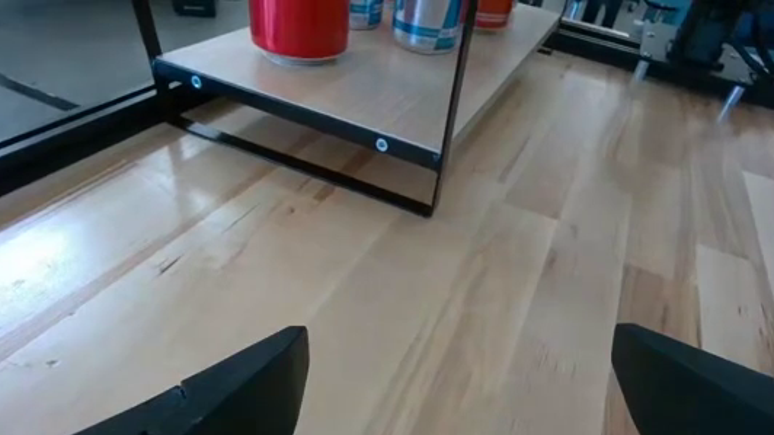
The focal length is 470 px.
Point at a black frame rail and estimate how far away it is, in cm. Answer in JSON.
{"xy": [168, 73], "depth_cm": 29.7}
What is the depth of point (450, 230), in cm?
28.1
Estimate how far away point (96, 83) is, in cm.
211.1
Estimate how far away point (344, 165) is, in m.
0.318
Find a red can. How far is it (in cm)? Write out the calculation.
Pixel: (297, 26)
Edges: (252, 32), (346, 32)
Span in the image = 346 - 252 = 94 px
Physical span ~ 6.2 cm
Distance from the camera = focal length * physical span / span in the image = 470 * 6.2 / 94 = 31.0 cm
